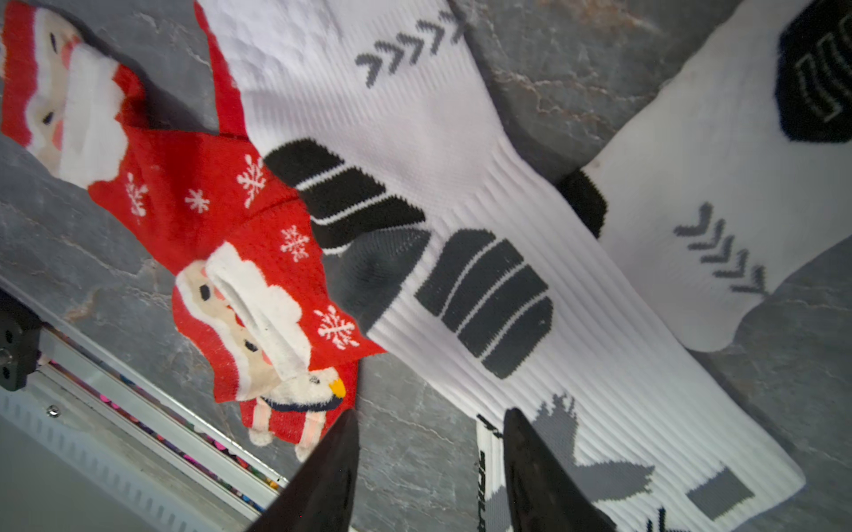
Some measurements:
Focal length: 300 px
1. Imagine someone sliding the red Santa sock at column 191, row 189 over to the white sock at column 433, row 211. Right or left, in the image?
right
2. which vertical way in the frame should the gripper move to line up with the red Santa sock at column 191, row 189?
up
